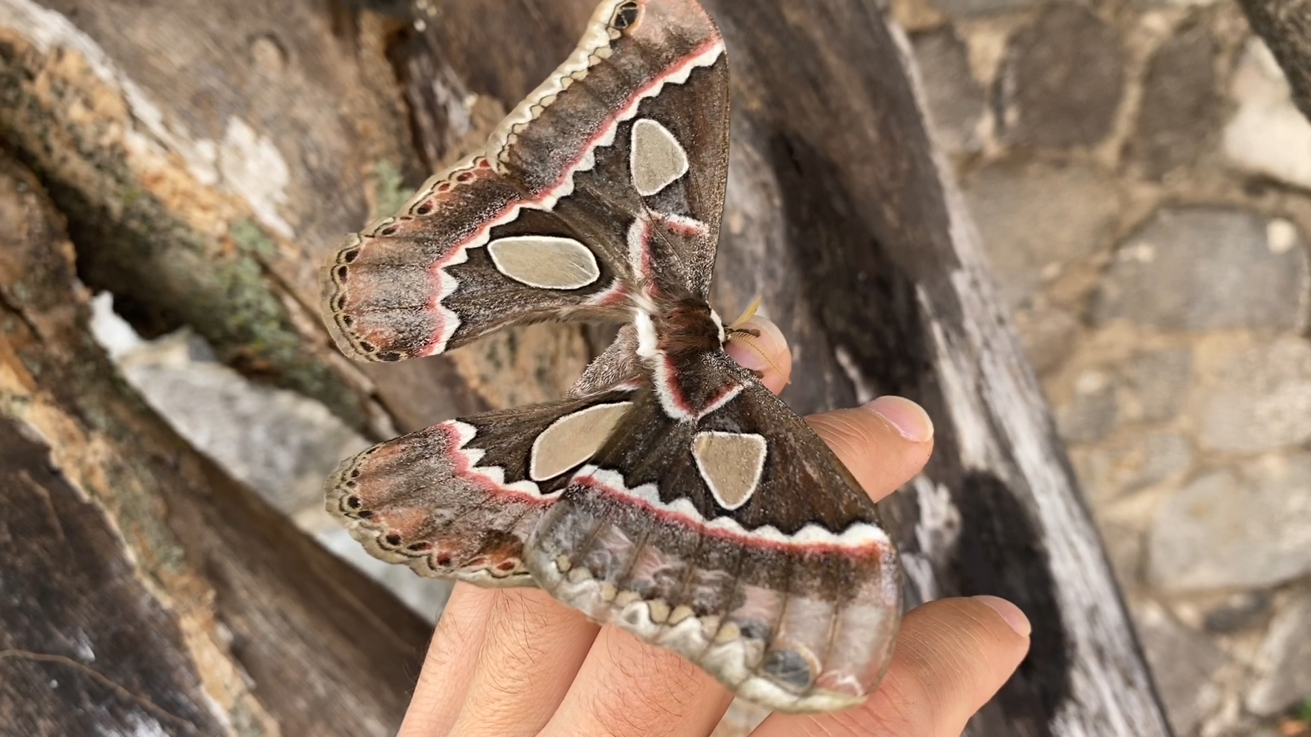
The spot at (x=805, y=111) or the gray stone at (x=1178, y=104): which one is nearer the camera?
the spot at (x=805, y=111)

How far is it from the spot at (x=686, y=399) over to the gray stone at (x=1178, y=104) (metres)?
approximately 0.660 m

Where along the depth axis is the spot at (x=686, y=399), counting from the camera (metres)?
approximately 0.593 m

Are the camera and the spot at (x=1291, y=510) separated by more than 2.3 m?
no

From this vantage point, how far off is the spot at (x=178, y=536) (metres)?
approximately 0.725 m

